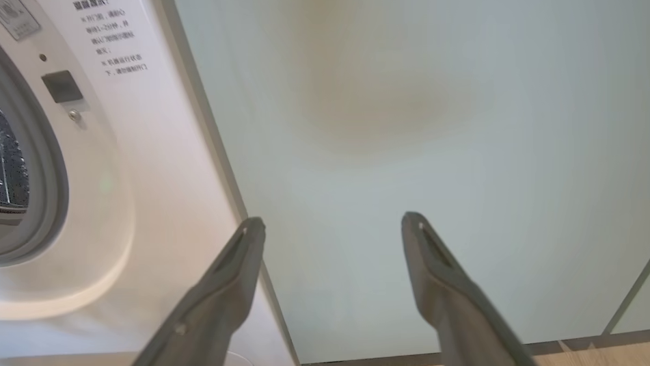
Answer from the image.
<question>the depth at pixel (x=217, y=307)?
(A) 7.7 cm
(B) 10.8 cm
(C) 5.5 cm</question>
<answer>(A) 7.7 cm</answer>
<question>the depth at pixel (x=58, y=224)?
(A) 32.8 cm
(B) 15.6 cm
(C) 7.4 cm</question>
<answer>(A) 32.8 cm</answer>
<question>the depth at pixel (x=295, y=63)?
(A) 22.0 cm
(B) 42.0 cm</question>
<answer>(A) 22.0 cm</answer>
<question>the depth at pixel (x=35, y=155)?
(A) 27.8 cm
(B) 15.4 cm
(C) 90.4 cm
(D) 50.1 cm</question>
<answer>(A) 27.8 cm</answer>
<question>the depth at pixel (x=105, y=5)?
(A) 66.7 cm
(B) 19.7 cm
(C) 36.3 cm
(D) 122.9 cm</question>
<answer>(B) 19.7 cm</answer>
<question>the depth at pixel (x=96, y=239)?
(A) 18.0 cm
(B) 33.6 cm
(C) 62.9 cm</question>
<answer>(B) 33.6 cm</answer>
